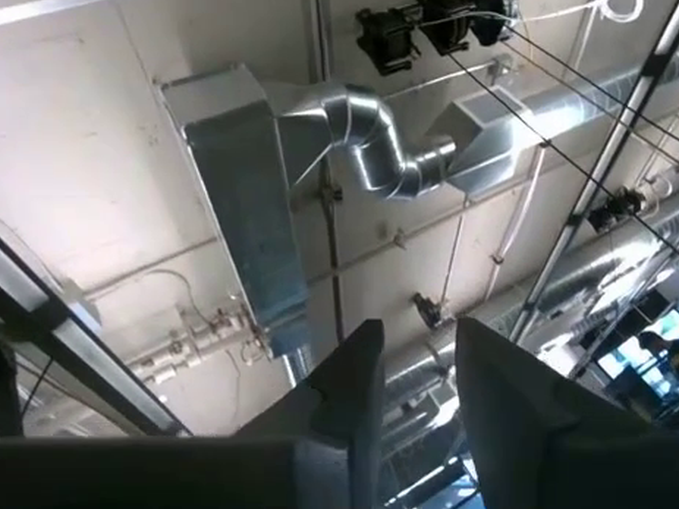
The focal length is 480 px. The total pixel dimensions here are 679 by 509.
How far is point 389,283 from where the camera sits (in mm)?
2171

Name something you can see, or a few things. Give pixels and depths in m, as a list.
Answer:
- ductwork (352, 129): 1.215 m

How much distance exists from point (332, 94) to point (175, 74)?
35.1 centimetres

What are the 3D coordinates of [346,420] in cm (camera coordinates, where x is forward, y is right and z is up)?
(6.2, 0.1, -2.1)

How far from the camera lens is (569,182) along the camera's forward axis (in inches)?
84.99

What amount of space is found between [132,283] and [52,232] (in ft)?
0.958

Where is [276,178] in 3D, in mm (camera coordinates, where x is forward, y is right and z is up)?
(1168, -150, 185)

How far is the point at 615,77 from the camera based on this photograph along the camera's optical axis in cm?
165.9

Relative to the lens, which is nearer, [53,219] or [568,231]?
[53,219]

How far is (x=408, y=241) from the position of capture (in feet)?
6.563

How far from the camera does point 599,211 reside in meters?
2.436

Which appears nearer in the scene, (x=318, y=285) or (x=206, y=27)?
(x=206, y=27)

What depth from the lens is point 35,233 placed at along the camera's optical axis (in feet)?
4.057

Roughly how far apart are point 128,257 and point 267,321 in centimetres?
47.3

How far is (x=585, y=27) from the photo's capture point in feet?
4.819

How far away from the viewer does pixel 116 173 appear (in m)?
1.209

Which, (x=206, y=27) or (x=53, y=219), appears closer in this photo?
(x=206, y=27)

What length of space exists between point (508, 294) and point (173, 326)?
1.948 m
